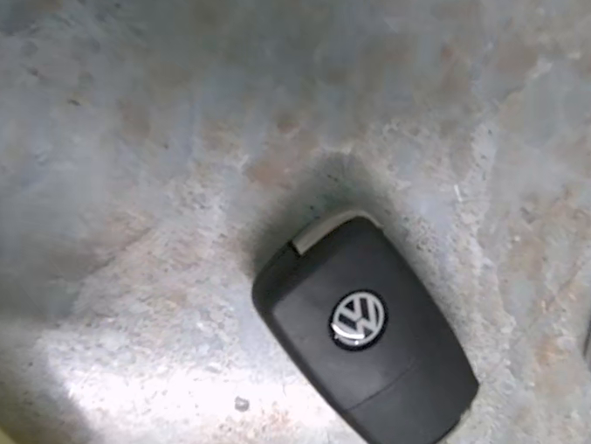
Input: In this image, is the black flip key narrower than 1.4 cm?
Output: no
